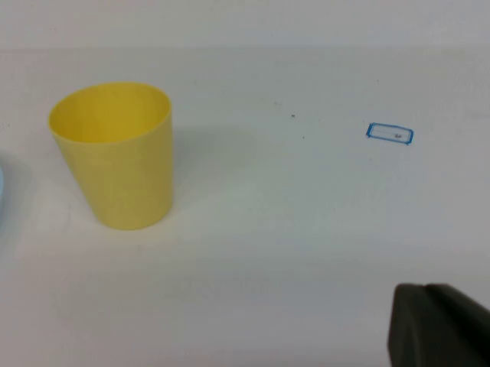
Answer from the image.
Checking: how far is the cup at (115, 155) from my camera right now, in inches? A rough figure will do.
11 inches.
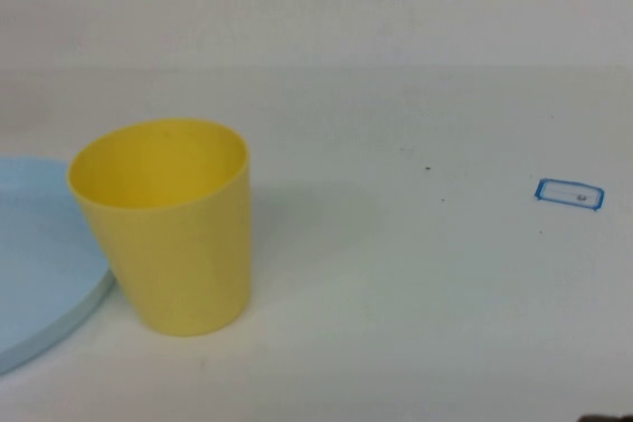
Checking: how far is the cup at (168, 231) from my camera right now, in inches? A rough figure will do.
11 inches.
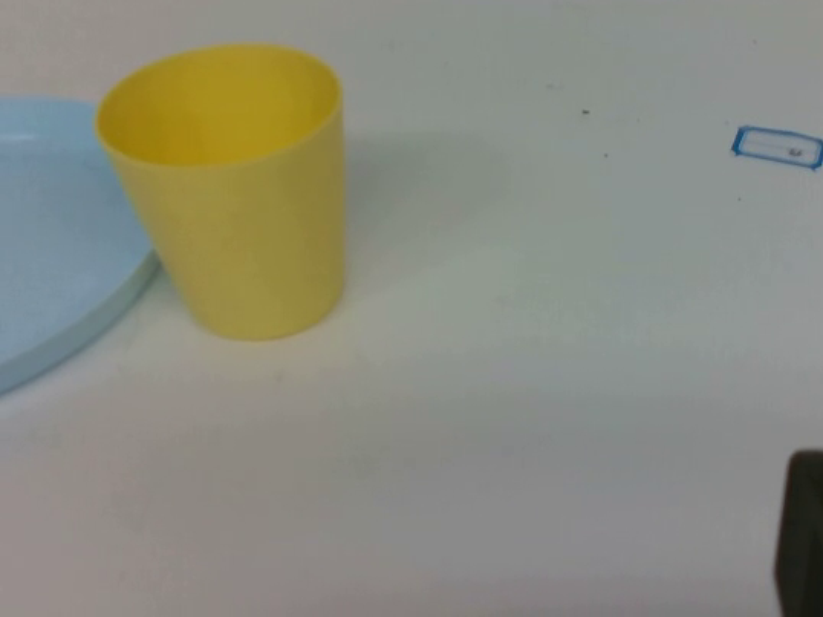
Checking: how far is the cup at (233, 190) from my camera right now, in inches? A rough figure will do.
11 inches.
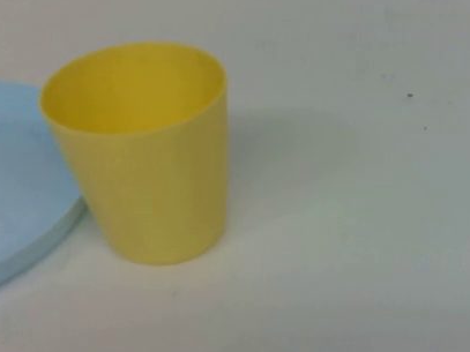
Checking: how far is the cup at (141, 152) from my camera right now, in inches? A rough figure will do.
11 inches.
